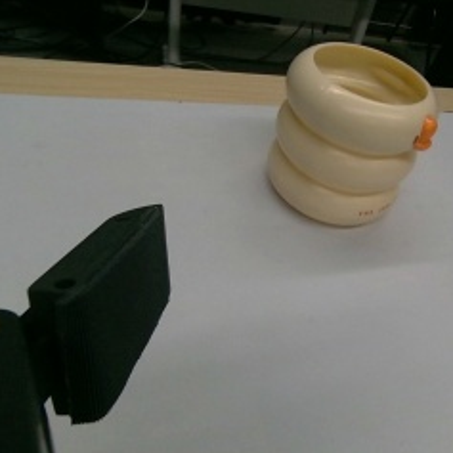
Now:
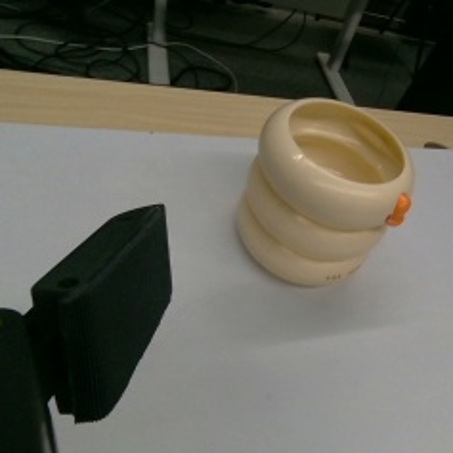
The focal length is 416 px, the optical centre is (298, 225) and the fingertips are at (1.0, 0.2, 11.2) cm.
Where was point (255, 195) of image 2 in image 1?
[285, 136]
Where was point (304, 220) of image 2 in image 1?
[336, 151]
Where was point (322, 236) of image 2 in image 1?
[353, 165]
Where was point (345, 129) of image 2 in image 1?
[365, 74]
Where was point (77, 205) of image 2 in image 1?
[116, 162]
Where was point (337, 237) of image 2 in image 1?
[368, 165]
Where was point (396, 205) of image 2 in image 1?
[423, 127]
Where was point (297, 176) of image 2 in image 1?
[326, 104]
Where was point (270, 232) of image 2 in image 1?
[302, 170]
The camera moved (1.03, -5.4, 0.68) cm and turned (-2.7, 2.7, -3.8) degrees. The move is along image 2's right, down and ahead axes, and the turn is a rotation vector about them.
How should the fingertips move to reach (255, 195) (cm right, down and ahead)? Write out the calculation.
Match in image 1: (285, 136)
Lens distortion: small
Without the rotation = (285, 136) rotated by (2.7, -2.7, 3.8) degrees = (272, 114)
Shift in y = 114 − 195 = -81 px
Pixels from centre = 114 − 225 = -111 px
Depth = (focal length × move down − pixels from centre × move ahead) / shift = (416 × (-5.4) − (-111) × 0.68) / (-81) = (-2246.4 − (-75.48)) / (-81) = -2170.92 / (-81) = 26.8 cm
Right of the camera = (x − centre x) × depth / focal length = (255 − 298) × 26.8 / 416 = -2.8 cm
Down from the camera = (y − centre y) × depth / focal length = (195 − 225) × 26.8 / 416 = -1.9 cm
Offset = (right, down, depth) − fingertips = (-2.8, -1.9, 26.8) − (1.0, 0.2, 11.2) = (-3.8, -2.1, 15.6) cm
Between the fingers? no
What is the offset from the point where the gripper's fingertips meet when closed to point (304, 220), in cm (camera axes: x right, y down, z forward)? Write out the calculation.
Match in image 1: (336, 151)
Lens distortion: small
Without the rotation = (336, 151) rotated by (2.7, -2.7, 3.8) degrees = (322, 133)
Shift in y = 133 − 220 = -87 px
Pixels from centre = 133 − 225 = -92 px
Depth = (focal length × move down − pixels from centre × move ahead) / shift = (416 × (-5.4) − (-92) × 0.68) / (-87) = (-2246.4 − (-62.56)) / (-87) = -2183.84 / (-87) = 25.1 cm
Right of the camera = (x − centre x) × depth / focal length = (304 − 298) × 25.1 / 416 = 0.4 cm
Down from the camera = (y − centre y) × depth / focal length = (220 − 225) × 25.1 / 416 = -0.3 cm
Offset = (right, down, depth) − fingertips = (0.4, -0.3, 25.1) − (1.0, 0.2, 11.2) = (-0.6, -0.5, 13.9) cm
Between the fingers? no
